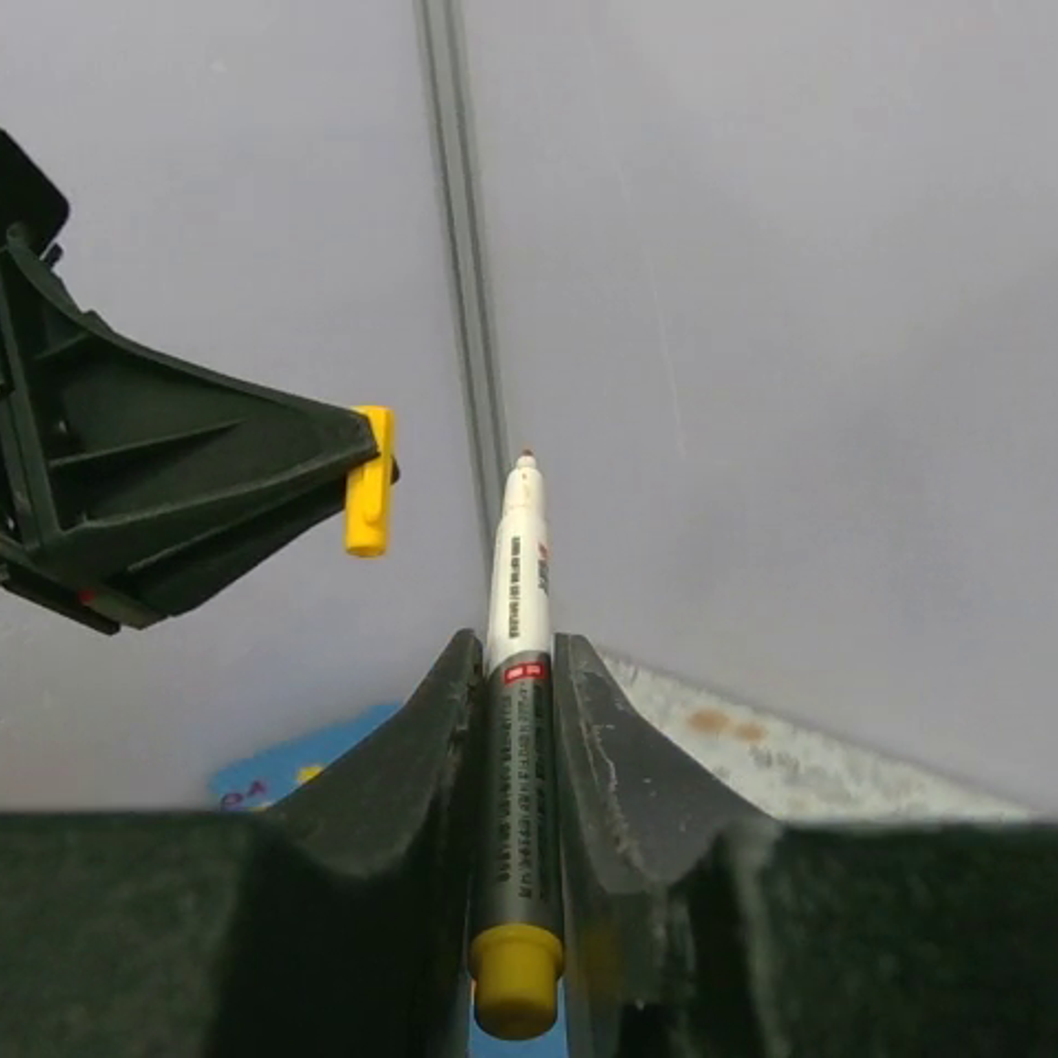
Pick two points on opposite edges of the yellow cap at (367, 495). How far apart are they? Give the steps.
Real size ≈ 4.0 cm
Opposite edges: (365, 556), (372, 407)
Apparent size = √((372 - 365)² + (556 - 407)²) = 149 px
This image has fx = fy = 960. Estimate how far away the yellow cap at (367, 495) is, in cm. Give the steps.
Distance = focal length × real size / apparent size = 960 × 4.0 / 149 = 25.8 cm
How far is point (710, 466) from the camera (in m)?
0.816
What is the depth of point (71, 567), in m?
0.233
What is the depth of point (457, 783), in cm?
9.2
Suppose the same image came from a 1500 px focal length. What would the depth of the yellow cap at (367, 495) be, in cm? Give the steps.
Distance = focal length × real size / apparent size = 1500 × 4.0 / 149 = 40.3 cm
